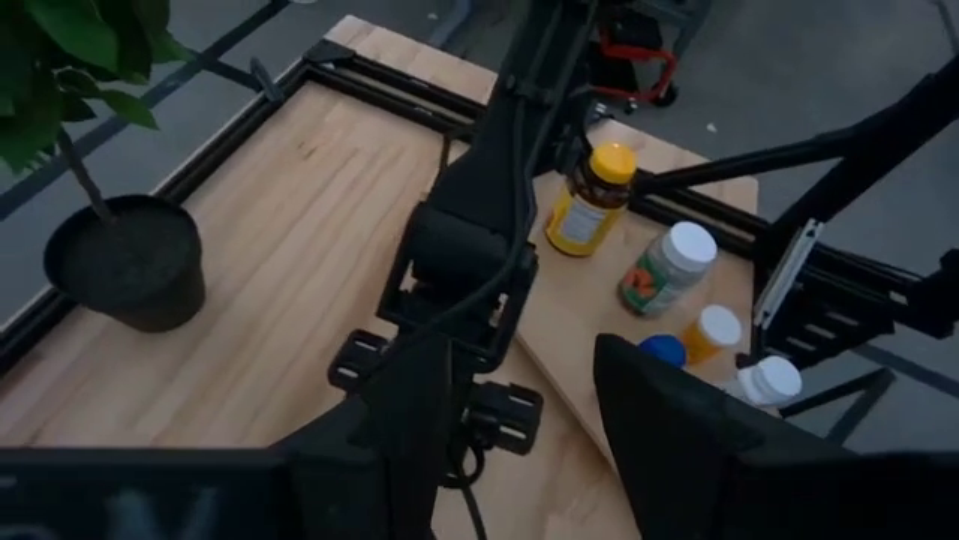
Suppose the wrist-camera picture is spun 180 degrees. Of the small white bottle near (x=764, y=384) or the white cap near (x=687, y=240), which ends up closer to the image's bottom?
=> the white cap
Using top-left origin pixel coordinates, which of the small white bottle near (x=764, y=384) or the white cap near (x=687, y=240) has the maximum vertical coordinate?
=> the small white bottle
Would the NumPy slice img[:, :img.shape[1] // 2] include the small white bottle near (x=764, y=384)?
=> no
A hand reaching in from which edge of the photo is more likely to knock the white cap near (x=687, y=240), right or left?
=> right
